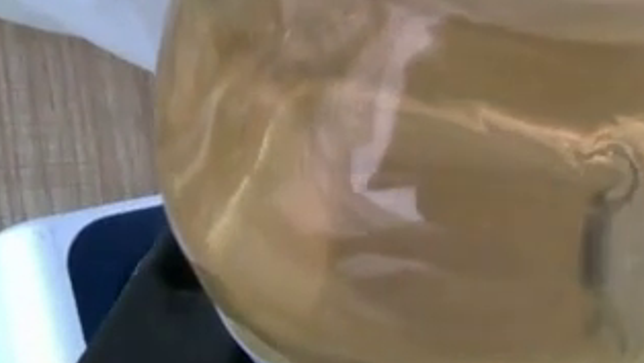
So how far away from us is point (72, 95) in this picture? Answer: Approximately 24.3 cm.
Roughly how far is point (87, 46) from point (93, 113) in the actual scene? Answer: ~2.7 cm
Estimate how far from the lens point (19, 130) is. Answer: 22.9 cm from the camera.
